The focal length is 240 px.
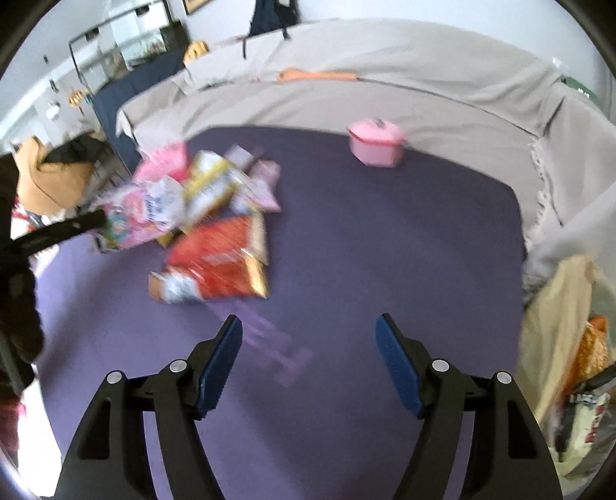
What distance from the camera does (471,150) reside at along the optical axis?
0.321 m

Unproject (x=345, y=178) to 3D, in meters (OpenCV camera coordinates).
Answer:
(0.038, -0.084, 0.237)

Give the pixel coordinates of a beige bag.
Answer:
[554, 327]

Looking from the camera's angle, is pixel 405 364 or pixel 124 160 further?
pixel 124 160

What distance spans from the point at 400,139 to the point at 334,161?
8.3 centimetres

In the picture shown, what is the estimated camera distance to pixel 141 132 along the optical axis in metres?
1.067

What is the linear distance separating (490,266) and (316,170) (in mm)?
200

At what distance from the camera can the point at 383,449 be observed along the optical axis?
89 millimetres

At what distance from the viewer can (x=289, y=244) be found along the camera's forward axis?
184 millimetres

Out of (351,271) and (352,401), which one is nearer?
(352,401)

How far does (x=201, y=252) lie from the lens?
0.159 meters

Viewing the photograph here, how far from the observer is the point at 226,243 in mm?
168

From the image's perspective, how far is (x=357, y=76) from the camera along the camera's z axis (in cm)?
68.7

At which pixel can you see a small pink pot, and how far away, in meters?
(376,142), 0.229 meters

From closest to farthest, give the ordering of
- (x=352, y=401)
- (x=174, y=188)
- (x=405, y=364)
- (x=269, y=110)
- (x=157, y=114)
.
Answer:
(x=405, y=364) < (x=352, y=401) < (x=174, y=188) < (x=269, y=110) < (x=157, y=114)

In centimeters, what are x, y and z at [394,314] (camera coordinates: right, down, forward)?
(5.3, 3.4, 13.8)

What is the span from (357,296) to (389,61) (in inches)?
34.24

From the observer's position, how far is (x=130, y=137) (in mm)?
1298

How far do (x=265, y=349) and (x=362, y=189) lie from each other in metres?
0.168
